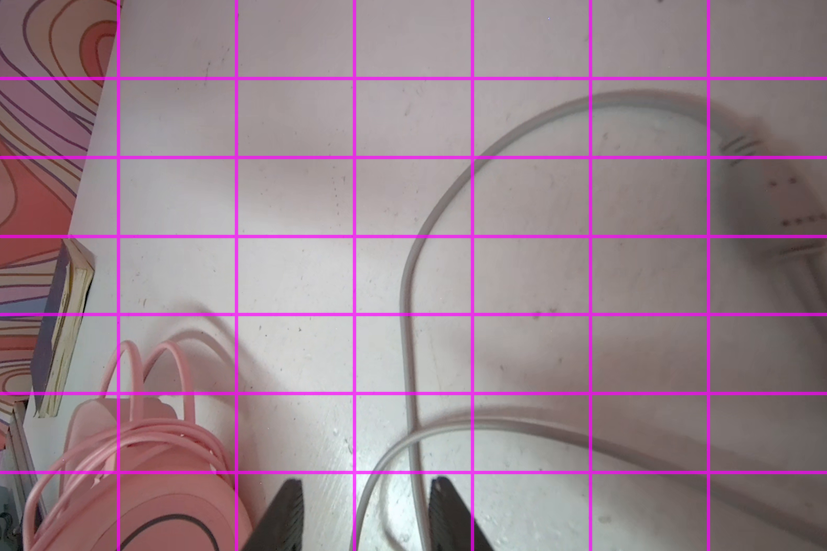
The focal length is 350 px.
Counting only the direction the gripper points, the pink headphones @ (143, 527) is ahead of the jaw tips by 3.9 cm.
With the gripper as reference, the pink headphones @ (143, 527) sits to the left.
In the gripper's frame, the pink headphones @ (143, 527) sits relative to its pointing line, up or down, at 7.5 cm down.
